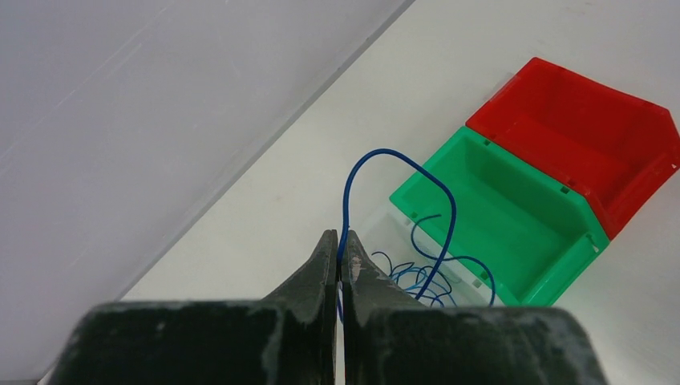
Q: Report the depth value at the surface at (629, 116).
A: 34.9 cm
Q: Is distance camera to the surface at (199, 189) smaller than 38 cm?
A: Nope
Q: The surface at (540, 185) vs the surface at (234, 41): is the first one farther from the camera?
A: Nope
Q: Find the distance between the surface at (390, 286) and the camera.
A: 8.7 cm
Q: So how far is the surface at (234, 29) from the surface at (234, 142)?
A: 16.8 cm
Q: Checking: how far is the surface at (199, 189) from the surface at (234, 41)?
A: 23.1 cm
Q: which is deeper the surface at (234, 29) or the surface at (234, 142)
A: The surface at (234, 142)
